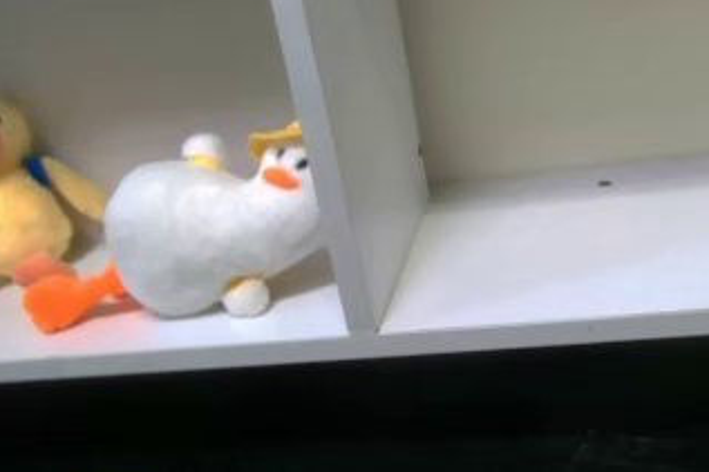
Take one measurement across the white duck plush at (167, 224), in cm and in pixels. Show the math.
Actual size ≈ 7.6 cm
Endpoints: (159, 161), (179, 316)
Size in pixels = √((179 − 159)² + (316 − 161)²) = 156 px
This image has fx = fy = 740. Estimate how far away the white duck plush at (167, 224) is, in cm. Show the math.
Depth = focal length × actual size / size in pixels = 740 × 7.6 / 156 = 36.1 cm
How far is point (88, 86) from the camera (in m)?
0.46
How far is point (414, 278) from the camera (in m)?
0.37
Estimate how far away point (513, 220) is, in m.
0.42
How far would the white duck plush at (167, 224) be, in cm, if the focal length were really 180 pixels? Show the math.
Depth = focal length × actual size / size in pixels = 180 × 7.6 / 156 = 8.8 cm
